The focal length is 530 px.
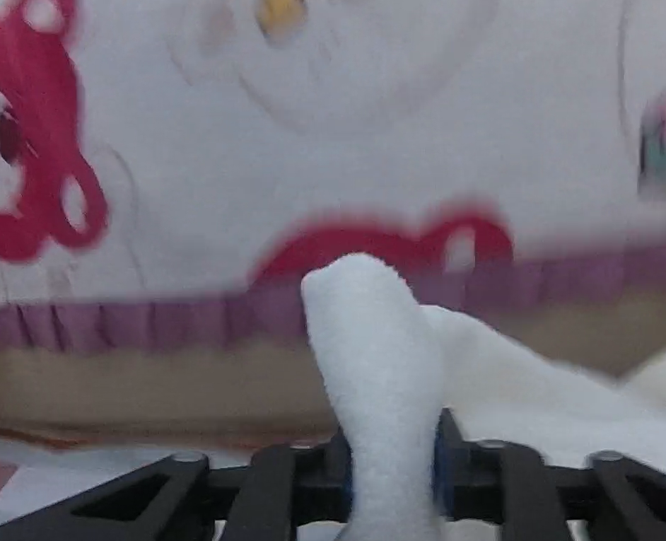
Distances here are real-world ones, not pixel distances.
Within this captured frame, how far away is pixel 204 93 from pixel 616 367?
361 mm

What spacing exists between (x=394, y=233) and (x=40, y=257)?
30.0cm

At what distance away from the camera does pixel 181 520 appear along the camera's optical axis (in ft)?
0.246

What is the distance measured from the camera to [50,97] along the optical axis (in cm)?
36.5

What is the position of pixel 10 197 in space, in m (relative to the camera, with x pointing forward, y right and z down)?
(0.398, -0.285, -0.066)

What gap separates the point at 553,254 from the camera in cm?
33.6

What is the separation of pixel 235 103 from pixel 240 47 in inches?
1.53

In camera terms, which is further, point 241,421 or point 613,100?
point 241,421

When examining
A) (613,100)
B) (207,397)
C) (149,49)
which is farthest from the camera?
(207,397)

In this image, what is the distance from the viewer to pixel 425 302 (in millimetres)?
352

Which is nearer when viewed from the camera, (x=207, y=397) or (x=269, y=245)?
(x=269, y=245)

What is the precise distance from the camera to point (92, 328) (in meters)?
0.410

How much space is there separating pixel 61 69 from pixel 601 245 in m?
0.425

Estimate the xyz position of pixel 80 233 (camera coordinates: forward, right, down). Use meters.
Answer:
(0.389, -0.203, -0.032)

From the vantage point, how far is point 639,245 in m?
0.324

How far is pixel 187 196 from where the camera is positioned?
365 millimetres

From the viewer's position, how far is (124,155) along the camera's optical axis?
14.35 inches

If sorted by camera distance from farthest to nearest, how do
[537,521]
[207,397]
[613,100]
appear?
[207,397]
[613,100]
[537,521]

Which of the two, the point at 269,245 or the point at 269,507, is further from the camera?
the point at 269,245

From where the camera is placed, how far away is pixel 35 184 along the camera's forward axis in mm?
388

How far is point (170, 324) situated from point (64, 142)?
0.169m

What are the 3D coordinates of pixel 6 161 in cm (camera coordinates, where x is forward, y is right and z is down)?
(39.0, -28.7, -9.7)

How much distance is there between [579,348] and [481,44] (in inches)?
8.96
